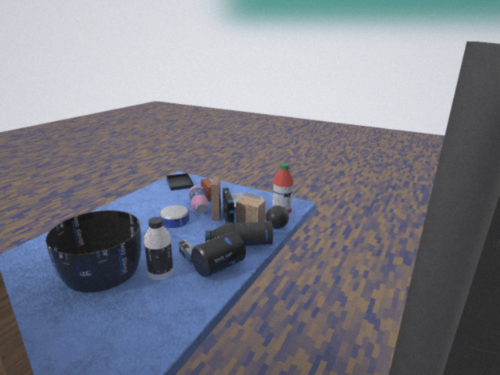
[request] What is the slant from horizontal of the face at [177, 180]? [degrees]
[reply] 0 deg.
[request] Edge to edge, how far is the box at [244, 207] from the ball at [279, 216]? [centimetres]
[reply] 1.2cm.
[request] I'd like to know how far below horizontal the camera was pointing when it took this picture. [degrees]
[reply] 23 deg.
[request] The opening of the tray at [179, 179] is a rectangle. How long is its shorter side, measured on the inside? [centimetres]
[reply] 7.9cm.
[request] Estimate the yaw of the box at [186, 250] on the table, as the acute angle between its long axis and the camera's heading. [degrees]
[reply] 34 deg.
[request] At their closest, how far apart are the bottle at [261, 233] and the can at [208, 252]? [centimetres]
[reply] 0.6cm.
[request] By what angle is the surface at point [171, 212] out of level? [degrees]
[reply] 0 deg.
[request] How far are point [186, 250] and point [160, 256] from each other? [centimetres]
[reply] 9.1cm.
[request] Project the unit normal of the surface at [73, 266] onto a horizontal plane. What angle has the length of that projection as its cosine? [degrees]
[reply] 2 deg.
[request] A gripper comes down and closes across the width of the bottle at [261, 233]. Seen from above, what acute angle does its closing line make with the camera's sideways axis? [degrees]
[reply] 84 deg.
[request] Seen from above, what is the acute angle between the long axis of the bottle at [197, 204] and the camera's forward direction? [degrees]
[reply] 15 deg.
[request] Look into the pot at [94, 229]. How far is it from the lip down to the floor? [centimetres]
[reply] 10.4cm.
